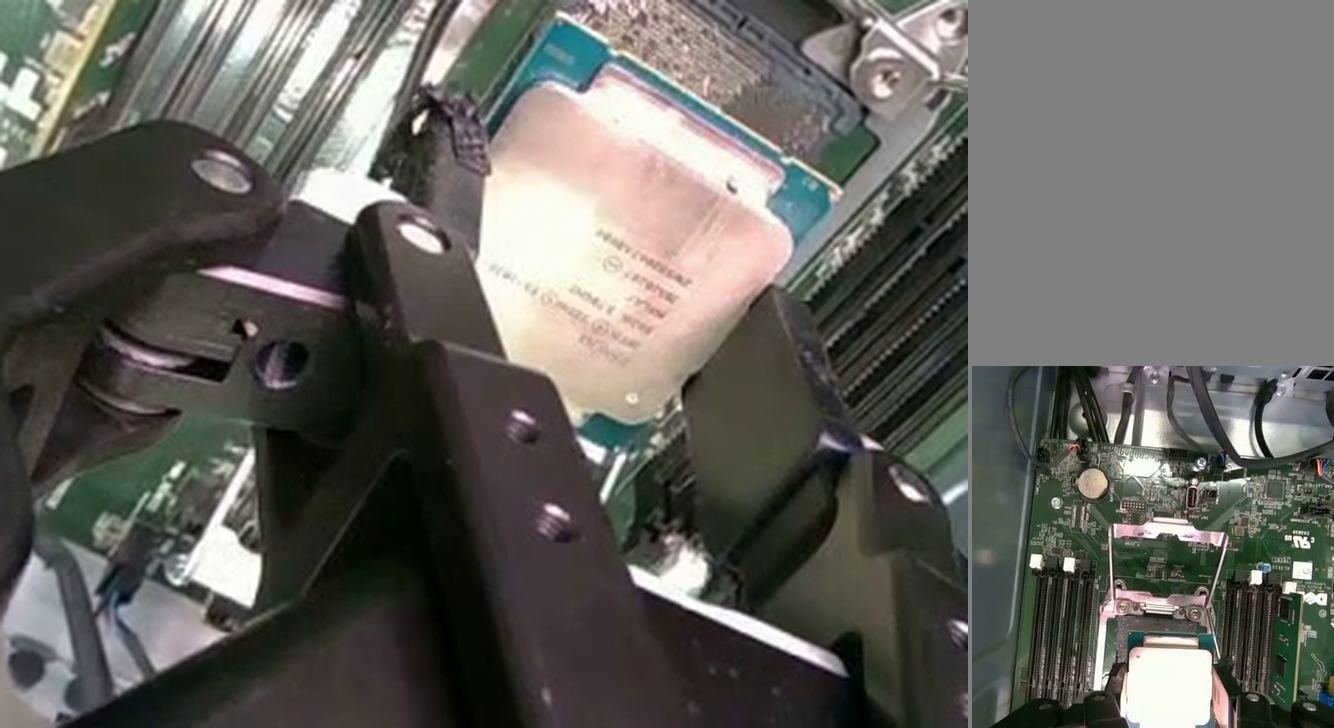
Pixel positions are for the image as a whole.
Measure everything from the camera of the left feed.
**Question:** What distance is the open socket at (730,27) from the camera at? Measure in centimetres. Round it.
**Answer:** 17

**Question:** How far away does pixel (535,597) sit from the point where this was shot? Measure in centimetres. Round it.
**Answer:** 7

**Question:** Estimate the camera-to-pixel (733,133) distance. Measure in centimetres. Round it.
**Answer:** 15

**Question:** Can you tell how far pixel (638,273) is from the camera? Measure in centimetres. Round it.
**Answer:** 15

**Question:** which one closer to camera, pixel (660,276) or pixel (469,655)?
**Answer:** pixel (469,655)

